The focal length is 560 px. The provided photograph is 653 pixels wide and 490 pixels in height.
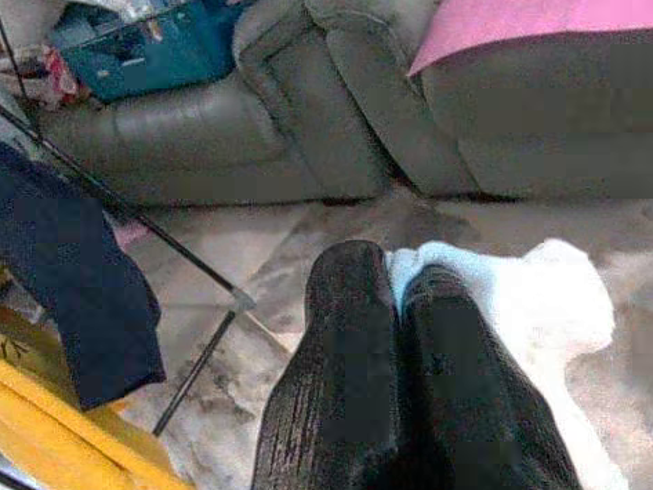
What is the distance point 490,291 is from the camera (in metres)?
0.10

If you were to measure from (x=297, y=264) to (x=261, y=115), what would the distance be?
372 millimetres

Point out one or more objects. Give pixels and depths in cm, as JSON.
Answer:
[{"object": "grey sofa", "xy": [359, 76], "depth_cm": 108.6}]

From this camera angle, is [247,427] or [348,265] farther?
[247,427]

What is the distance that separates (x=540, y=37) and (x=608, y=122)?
7.90 inches

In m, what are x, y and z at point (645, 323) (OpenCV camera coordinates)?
(0.519, 0.128, 0.878)

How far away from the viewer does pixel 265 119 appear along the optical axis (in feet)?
4.12

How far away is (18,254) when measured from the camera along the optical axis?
530 mm

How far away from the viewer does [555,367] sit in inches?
4.45

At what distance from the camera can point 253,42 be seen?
111.5cm

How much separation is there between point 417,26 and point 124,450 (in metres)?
0.77

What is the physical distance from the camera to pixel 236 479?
101.8 cm

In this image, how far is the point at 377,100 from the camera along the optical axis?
1.11 meters

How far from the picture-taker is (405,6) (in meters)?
0.92

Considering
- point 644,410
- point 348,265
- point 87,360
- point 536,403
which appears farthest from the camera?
point 644,410

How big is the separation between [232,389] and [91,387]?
67.6cm

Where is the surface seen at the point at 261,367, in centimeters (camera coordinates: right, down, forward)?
(-13.8, 26.2, 118.8)

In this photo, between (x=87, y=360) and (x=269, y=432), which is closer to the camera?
(x=269, y=432)
